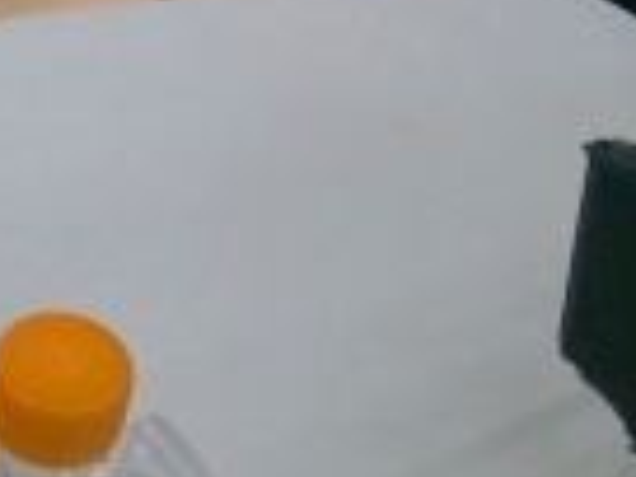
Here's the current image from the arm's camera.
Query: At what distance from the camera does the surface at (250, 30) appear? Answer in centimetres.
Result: roughly 51.1 centimetres
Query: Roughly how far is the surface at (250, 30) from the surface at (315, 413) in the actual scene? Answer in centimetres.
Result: roughly 25.0 centimetres
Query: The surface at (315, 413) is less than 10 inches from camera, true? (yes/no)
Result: no
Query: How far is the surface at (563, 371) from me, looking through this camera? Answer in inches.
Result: roughly 14.6 inches
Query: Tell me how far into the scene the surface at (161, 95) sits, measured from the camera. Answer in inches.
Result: roughly 17.3 inches
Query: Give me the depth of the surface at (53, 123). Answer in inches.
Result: roughly 15.7 inches
